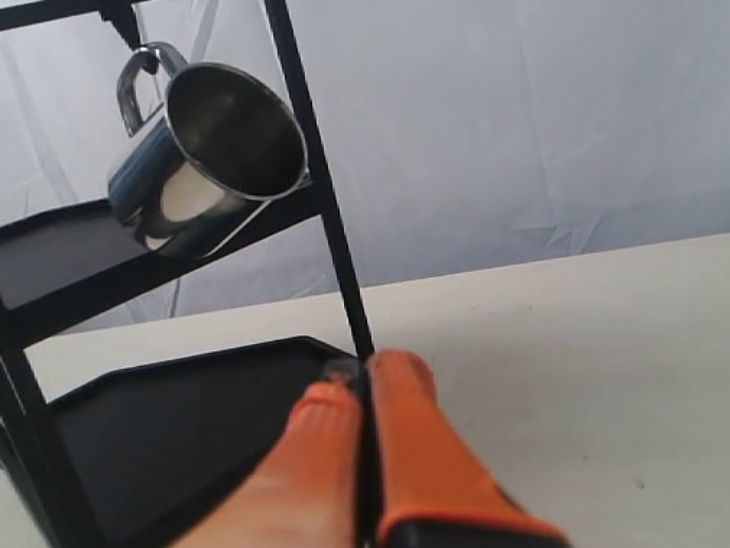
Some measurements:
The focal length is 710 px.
- Where in the image do you see a black rack, and how far from the camera (in cm)?
- (132, 438), 56.9 centimeters
- I want to know how far point (576, 5) is from the camera.
- 62.8 centimeters
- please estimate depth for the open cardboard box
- This photo doesn't show any open cardboard box.
- What's the z-distance of point (643, 88) from the camera?
- 65.2 centimeters
